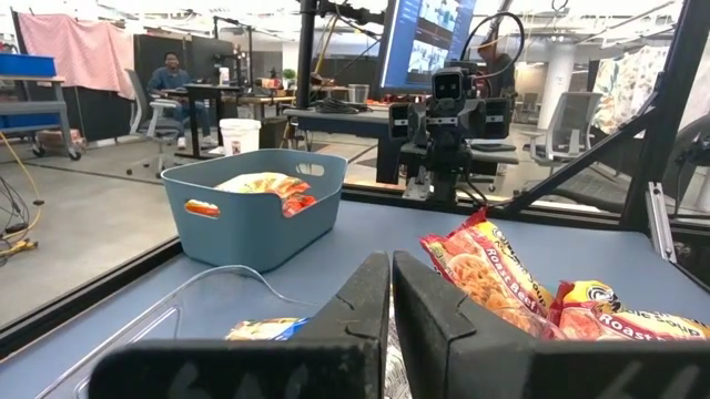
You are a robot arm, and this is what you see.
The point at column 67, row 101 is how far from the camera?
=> About 4.35 m from the camera.
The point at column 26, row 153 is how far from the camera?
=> About 4.17 m from the camera.
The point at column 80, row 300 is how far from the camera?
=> About 0.38 m from the camera.
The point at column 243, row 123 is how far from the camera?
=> About 3.88 m from the camera.
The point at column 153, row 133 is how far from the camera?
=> About 3.79 m from the camera.
